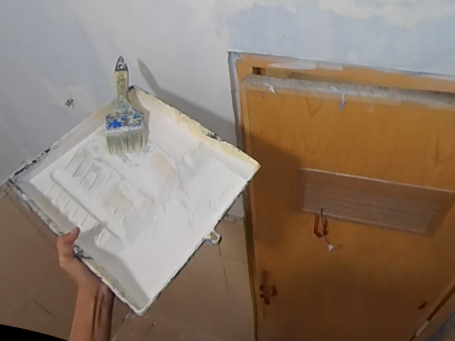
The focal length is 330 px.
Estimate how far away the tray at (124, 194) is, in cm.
59.7
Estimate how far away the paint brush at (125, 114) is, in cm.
66.5
